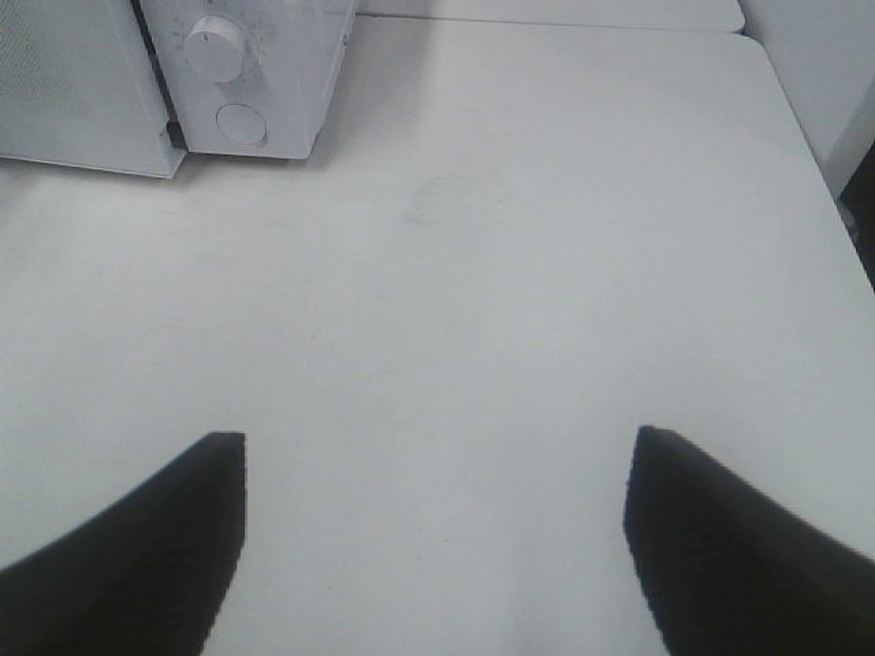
Starting from the current fingertip position, how should the arm move in the gripper frame to reach the microwave at (260, 53) (centimeters)?
=> Left by 10.7 cm, up by 6.3 cm and forward by 37.7 cm
